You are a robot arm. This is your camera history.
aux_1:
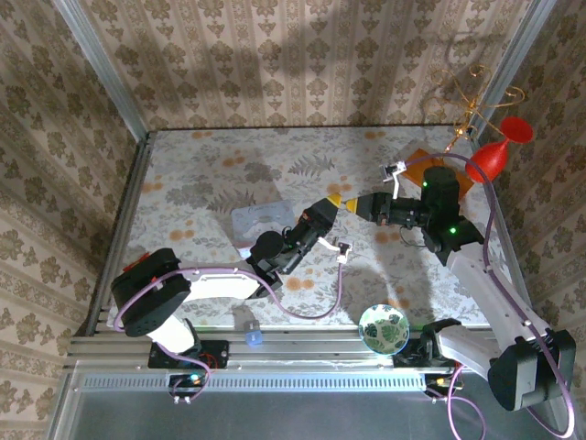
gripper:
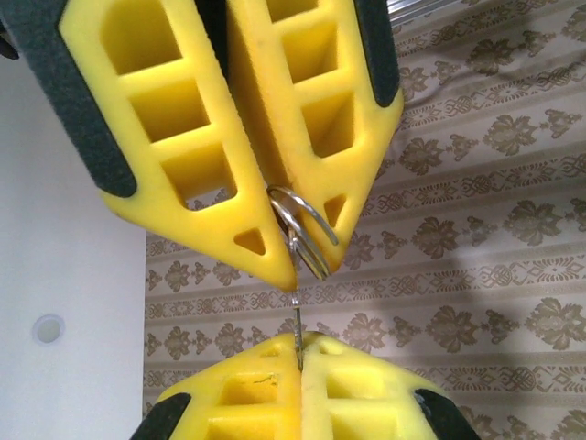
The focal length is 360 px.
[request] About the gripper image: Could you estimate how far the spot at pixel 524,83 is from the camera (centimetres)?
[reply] 55.5 cm.
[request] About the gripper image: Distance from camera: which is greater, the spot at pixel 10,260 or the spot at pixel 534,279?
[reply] The spot at pixel 10,260.
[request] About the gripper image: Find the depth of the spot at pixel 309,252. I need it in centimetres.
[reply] 6.9 cm.
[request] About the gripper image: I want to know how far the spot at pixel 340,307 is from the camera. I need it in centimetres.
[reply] 61.9 cm.
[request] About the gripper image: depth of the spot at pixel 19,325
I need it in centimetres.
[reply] 151.3 cm.
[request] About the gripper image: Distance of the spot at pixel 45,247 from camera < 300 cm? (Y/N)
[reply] Y.
